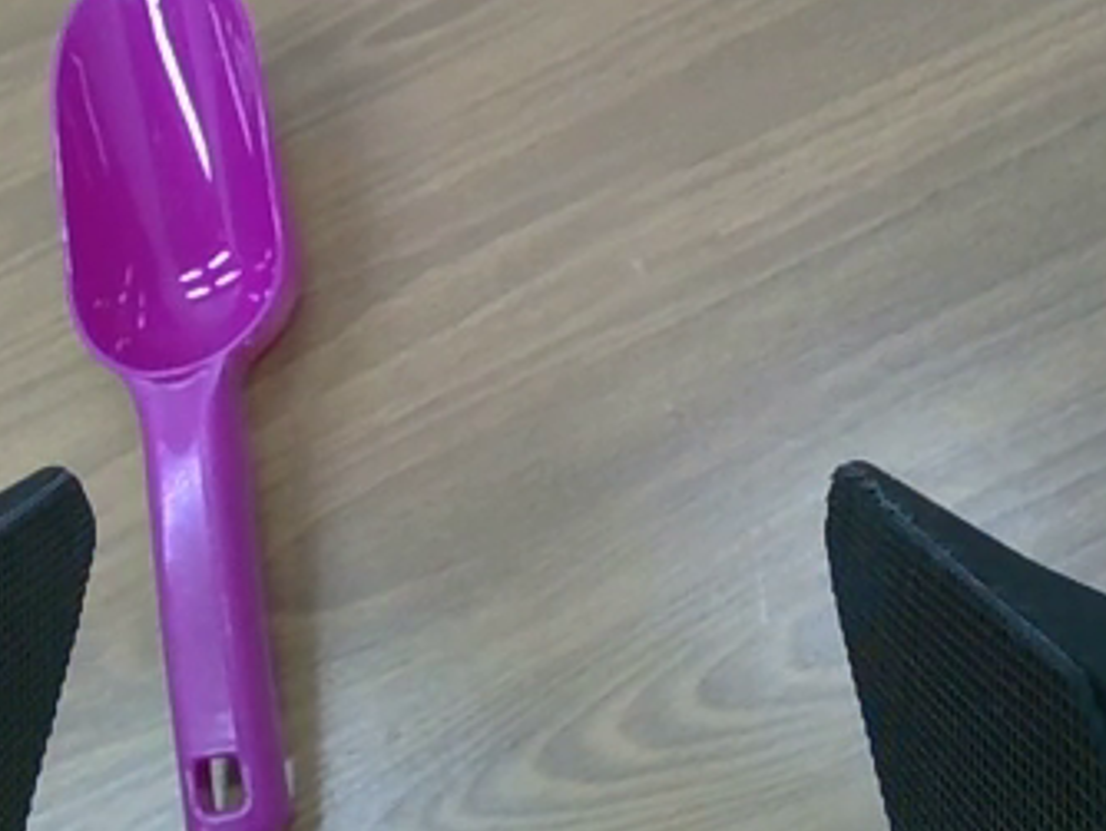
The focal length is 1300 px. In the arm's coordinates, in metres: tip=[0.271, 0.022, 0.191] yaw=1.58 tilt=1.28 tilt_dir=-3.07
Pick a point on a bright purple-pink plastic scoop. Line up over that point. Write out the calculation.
Bright purple-pink plastic scoop: pixel (180, 253)
Spot straight below the gripper: (640, 693)
Error right in the picture: about -0.115 m
Error up in the picture: about 0.117 m
Picture right, in the arm's axes = (cos(yaw), sin(yaw)) = (cos(1.58), sin(1.58)) = (-0.009, 1.000)
Picture up, in the arm's axes = (-sin(yaw), cos(yaw)) = (-1.000, -0.009)
Move = error right * picture right + error up * picture up = -0.115 * (-0.009, 1.000) + 0.117 * (-1.000, -0.009) = (-0.116, -0.116) m
New position = tip + move = (0.271, 0.022) + (-0.116, -0.116) = (0.155, -0.094) m
Distance to move = sqrt((-0.116)^2 + (-0.116)^2) = 0.164 m
Lined up to begin with (within 0.02 m)? 0.164 >= 0.02, so no
